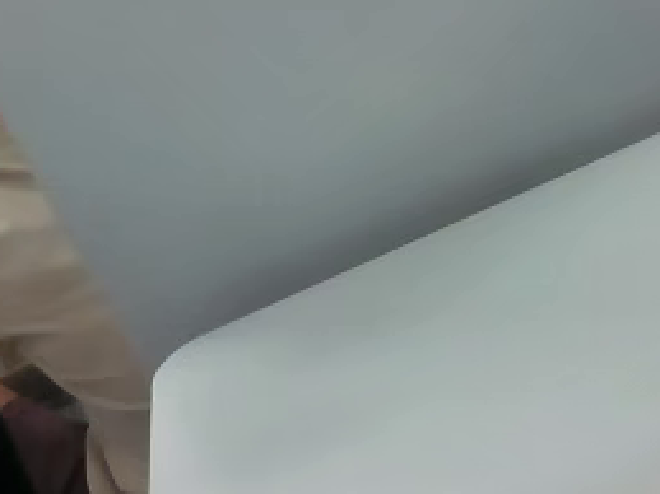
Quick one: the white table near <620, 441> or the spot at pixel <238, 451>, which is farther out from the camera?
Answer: the spot at pixel <238, 451>
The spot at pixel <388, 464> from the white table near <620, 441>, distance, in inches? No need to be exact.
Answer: 4 in
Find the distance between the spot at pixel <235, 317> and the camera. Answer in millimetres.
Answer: 819 mm
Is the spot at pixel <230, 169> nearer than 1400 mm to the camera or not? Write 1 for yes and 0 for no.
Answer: 1
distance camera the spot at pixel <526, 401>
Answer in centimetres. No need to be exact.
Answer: 62 cm
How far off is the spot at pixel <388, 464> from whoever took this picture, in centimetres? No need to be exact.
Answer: 62 cm
